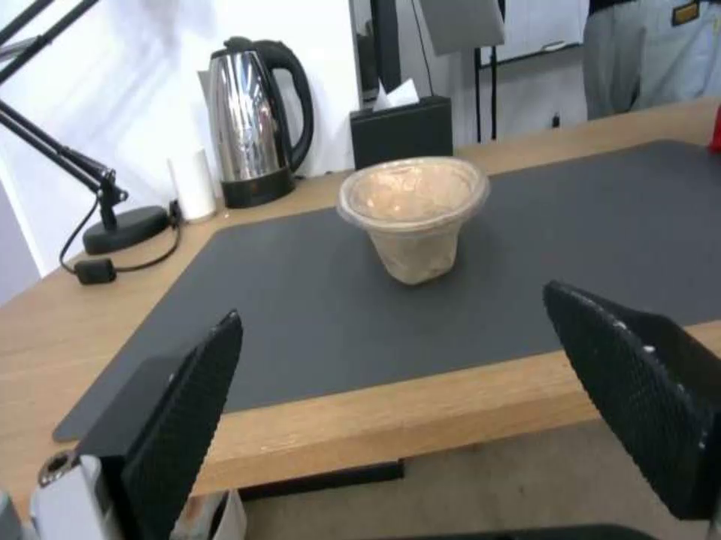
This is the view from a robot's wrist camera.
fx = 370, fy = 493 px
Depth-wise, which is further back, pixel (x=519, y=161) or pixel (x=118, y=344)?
pixel (x=519, y=161)
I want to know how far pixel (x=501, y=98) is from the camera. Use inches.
approx. 114.5 inches
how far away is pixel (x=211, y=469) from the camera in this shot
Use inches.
approx. 9.0 inches
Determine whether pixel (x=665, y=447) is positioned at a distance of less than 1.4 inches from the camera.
no
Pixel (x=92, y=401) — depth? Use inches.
approx. 11.7 inches
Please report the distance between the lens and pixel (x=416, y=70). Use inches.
approx. 116.2 inches
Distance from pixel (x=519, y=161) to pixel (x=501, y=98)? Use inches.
approx. 100.0 inches
